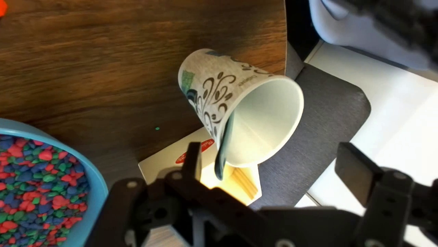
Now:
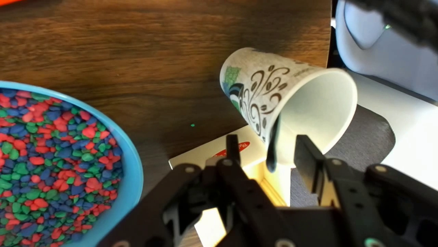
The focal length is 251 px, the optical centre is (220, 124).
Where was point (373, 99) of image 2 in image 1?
[349, 69]
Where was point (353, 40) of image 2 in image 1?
[327, 11]
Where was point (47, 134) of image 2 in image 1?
[3, 161]
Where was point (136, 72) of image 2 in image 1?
[90, 87]
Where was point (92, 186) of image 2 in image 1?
[59, 203]
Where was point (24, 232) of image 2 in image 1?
out of view
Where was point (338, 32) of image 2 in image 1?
[312, 4]
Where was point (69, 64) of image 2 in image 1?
[17, 88]
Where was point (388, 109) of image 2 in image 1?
[364, 78]
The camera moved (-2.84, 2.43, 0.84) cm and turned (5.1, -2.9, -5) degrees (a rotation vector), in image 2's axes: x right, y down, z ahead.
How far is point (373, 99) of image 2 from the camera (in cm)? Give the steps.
Match in image 1: (349, 69)
Lens distortion: small
Without the rotation = (349, 69) rotated by (-5.1, 2.9, 5) degrees = (367, 103)
Shift in x = 367 - 373 = -6 px, too small to triangulate
Estimated depth ~ 152.6 cm
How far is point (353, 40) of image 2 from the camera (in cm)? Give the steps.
Match in image 1: (327, 11)
Lens distortion: small
Without the rotation = (327, 11) rotated by (-5.1, 2.9, 5) degrees = (347, 45)
Shift in x = 347 - 353 = -6 px, too small to triangulate
Estimated depth ~ 127.0 cm
